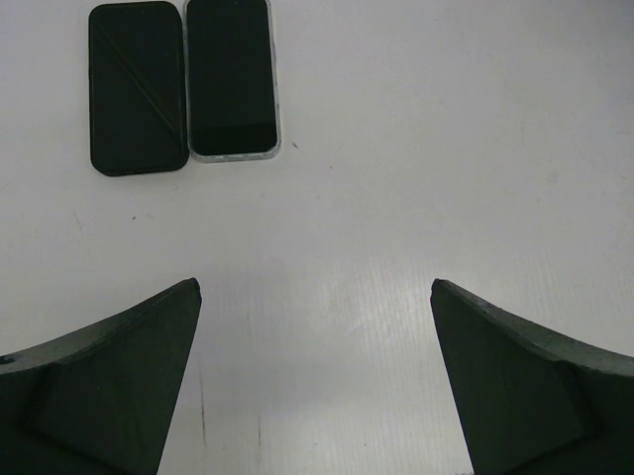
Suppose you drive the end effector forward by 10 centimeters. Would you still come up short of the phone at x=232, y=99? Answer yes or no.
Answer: yes
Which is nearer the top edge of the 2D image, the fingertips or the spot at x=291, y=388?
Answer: The fingertips are nearer the top of the 2D image than the spot at x=291, y=388.
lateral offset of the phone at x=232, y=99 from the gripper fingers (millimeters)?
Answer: Centering the tool tip on the phone at x=232, y=99 calls for a sideways translation of 71 millimeters left.
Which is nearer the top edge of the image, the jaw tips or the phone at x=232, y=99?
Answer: The phone at x=232, y=99 is closer to the top edge than the jaw tips.
